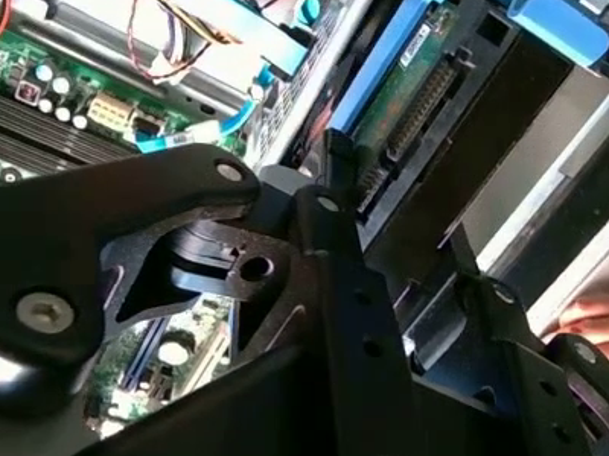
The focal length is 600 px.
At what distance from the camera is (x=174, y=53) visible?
0.310 m

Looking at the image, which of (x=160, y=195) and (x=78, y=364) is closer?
(x=78, y=364)

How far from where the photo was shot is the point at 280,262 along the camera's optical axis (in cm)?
11.8

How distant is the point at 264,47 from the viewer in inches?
6.10

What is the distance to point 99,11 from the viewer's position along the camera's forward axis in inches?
12.55

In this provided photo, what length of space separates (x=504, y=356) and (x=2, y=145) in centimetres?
31.3

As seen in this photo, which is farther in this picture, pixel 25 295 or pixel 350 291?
pixel 350 291

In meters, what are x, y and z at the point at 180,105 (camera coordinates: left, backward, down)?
(0.069, -0.339, -0.068)

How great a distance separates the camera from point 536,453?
0.256 ft

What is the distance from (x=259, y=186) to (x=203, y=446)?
6.2 cm

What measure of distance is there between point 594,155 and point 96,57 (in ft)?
0.838

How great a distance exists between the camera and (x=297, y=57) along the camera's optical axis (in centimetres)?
15.6

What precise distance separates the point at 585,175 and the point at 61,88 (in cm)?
25.6

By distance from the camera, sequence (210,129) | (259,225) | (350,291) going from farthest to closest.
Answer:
(210,129), (259,225), (350,291)

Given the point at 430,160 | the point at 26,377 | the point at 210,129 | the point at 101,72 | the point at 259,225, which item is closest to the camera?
the point at 26,377

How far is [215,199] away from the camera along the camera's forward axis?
0.106 m

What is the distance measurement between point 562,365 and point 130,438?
0.268 feet

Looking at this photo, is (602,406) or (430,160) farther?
(430,160)

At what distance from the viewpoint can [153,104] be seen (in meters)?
0.334

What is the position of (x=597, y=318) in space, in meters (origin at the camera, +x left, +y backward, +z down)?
(-0.214, -0.426, 0.066)

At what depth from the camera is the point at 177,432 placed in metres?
0.067

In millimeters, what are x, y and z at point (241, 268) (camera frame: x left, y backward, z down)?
(12, -118, 8)

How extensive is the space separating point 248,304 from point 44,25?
0.259 m
